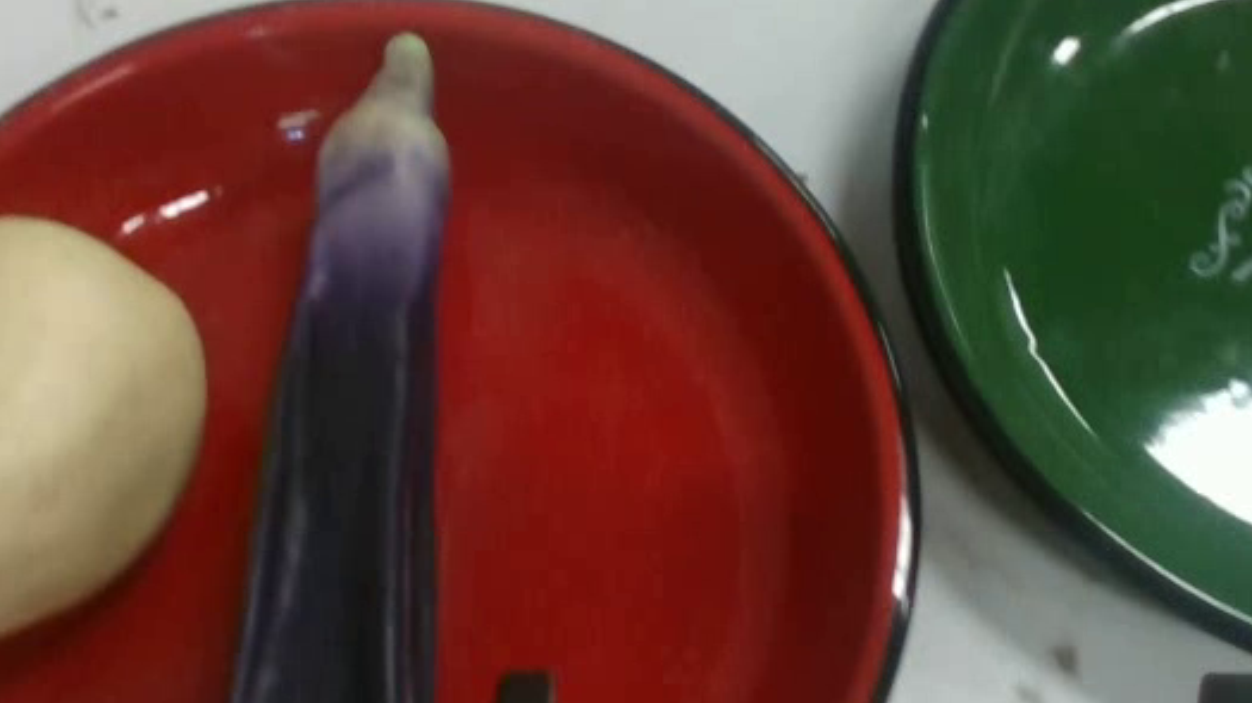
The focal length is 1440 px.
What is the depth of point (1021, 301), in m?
0.340
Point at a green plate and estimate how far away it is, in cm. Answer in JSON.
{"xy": [1141, 203], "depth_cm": 34.9}
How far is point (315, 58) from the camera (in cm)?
34.4
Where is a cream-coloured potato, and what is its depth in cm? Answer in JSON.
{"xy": [34, 372], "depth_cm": 27.9}
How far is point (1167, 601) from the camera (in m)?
0.284
